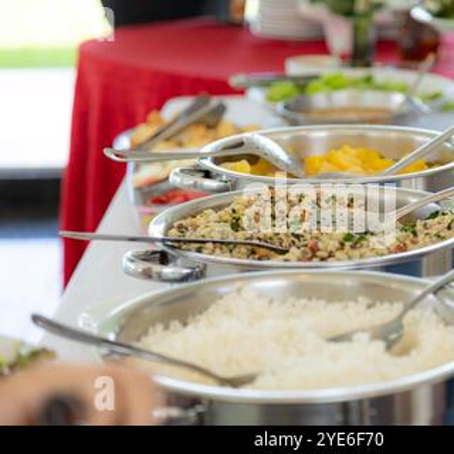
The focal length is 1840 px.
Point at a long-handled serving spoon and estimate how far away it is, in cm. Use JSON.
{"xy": [168, 239], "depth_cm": 169.9}
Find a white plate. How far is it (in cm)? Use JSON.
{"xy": [382, 75], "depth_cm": 321.6}
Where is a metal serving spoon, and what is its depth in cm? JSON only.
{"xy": [424, 146], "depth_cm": 203.9}
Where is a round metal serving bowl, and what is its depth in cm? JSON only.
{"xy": [325, 403], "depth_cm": 138.3}
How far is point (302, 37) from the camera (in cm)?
393.5
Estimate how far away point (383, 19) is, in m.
3.874
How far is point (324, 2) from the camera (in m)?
3.629
